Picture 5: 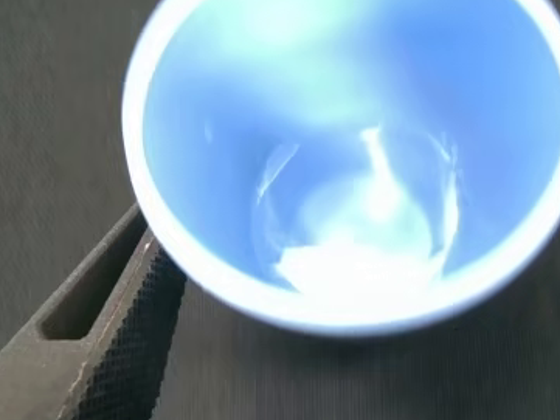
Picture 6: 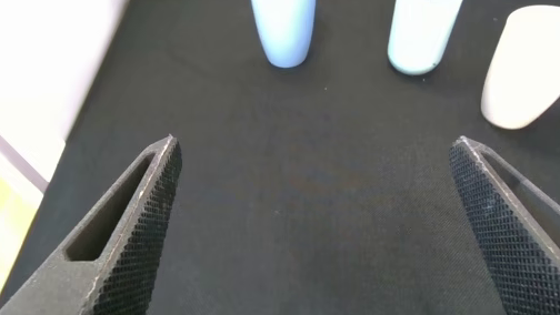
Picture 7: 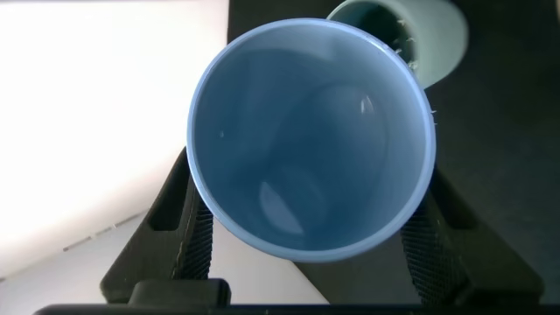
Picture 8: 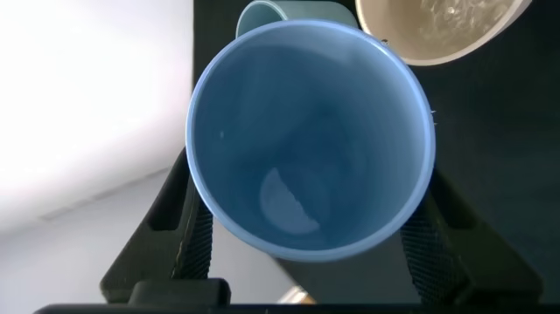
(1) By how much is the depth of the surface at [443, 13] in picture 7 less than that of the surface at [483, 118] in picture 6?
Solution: 18.3 centimeters
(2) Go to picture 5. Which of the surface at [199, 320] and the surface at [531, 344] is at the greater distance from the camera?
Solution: The surface at [199, 320]
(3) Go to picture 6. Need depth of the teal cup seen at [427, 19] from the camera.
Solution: ~37.9 centimeters
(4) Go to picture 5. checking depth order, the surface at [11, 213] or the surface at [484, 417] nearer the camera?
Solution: The surface at [484, 417]
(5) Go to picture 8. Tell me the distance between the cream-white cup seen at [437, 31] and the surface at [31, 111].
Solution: ~55.3 centimeters
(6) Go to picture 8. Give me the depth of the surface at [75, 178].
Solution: ~57.1 centimeters
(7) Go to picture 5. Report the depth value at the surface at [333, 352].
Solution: ~17.1 centimeters
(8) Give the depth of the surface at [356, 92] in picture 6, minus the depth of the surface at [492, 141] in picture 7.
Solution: 22.4 centimeters
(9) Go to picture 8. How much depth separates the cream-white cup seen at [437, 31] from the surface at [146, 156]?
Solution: ~43.3 centimeters
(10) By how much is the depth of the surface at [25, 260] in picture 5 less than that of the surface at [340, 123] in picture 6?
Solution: 21.1 centimeters
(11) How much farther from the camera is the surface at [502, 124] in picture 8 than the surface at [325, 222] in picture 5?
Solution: 6.9 centimeters
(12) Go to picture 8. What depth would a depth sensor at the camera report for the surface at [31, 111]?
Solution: ~43.9 centimeters
